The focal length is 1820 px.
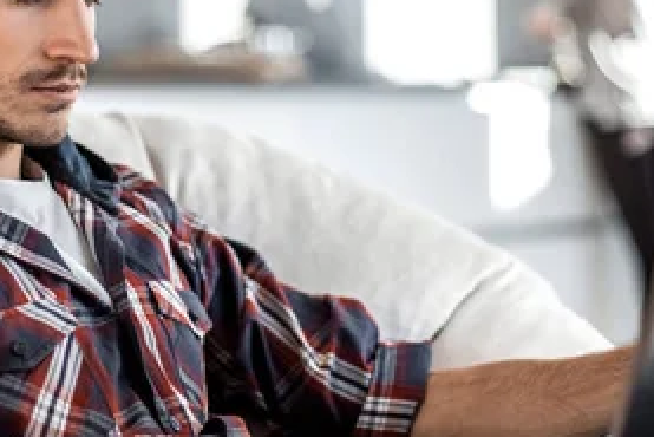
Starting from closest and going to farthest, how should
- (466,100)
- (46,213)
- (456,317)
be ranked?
1. (46,213)
2. (456,317)
3. (466,100)

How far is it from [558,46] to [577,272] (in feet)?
2.18

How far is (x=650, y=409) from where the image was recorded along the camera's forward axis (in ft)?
3.95

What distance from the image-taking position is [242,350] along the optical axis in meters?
1.94

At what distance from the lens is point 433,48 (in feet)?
19.3

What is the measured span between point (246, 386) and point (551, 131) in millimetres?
3443

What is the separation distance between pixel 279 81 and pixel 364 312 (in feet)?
8.60

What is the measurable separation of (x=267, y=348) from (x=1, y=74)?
449 mm

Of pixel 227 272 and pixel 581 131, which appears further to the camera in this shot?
pixel 581 131

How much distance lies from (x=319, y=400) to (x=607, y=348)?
0.37m

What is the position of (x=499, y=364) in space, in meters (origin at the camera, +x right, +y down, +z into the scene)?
(0.18, 0.15, 1.93)

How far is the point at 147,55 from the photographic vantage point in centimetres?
450

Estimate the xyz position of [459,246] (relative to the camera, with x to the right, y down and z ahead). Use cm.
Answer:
(16, 3, 227)

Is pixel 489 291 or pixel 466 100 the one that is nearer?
pixel 489 291

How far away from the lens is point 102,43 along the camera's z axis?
4.96m

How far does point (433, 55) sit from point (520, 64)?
0.38m

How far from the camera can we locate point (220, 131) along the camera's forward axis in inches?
91.2

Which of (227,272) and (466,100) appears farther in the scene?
(466,100)

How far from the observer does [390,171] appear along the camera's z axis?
488 cm

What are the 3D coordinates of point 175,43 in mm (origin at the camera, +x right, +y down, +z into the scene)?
(-424, -491, 5096)

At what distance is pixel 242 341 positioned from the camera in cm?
194

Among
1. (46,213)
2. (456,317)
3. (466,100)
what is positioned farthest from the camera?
(466,100)

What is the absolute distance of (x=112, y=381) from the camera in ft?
5.60
